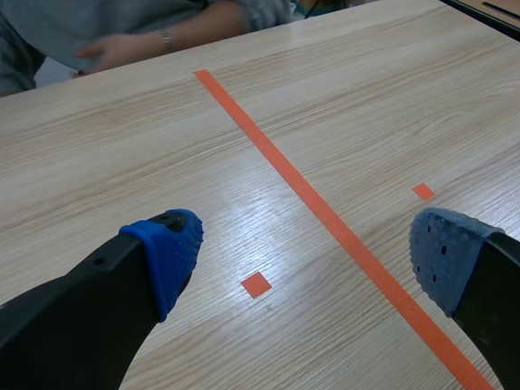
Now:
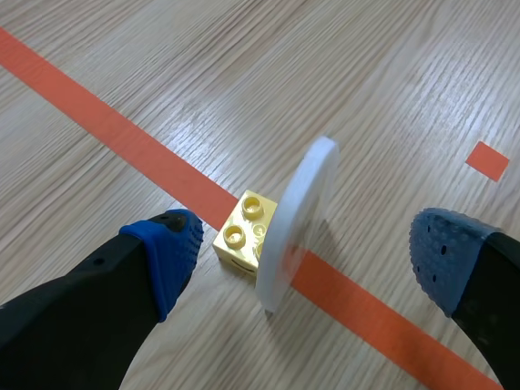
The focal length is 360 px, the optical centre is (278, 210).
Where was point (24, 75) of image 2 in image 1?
[215, 90]
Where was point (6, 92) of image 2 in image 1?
[206, 95]
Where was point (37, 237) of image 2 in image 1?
[203, 150]
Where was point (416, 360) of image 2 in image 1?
[351, 243]
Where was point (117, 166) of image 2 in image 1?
[245, 135]
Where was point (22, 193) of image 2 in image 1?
[201, 133]
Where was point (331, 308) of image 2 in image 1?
[320, 213]
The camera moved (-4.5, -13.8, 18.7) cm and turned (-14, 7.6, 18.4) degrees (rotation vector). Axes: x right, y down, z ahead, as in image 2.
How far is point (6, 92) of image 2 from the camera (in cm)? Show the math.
Same point in image 1: (206, 95)
Lens distortion: small
With the camera's turn undone = (206, 95) rotated by (14, -7.6, -18.4) degrees = (90, 24)
Parallax in x = 90 - 6 = 84 px
Pixels from centre = 90 - 278 = -188 px
Depth = (focal length * move right - pixels from centre * move ahead) / parallax = (360 * (-4.5) - (-188) * 18.7) / 84 = (-1620 - (-3515.6)) / 84 = 1895.6 / 84 = 22.6 cm
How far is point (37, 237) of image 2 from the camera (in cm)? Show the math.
Same point in image 1: (203, 150)
Lens distortion: small
With the camera's turn undone = (203, 150) rotated by (14, -7.6, -18.4) degrees = (113, 90)
Parallax in y = 90 - 237 = -147 px
Pixels from centre = 90 - 210 = -120 px
Depth = (focal length * move down - pixels from centre * move ahead) / parallax = (360 * (-13.8) - (-120) * 18.7) / (-147) = (-4968 - (-2244)) / (-147) = -2724 / (-147) = 18.5 cm
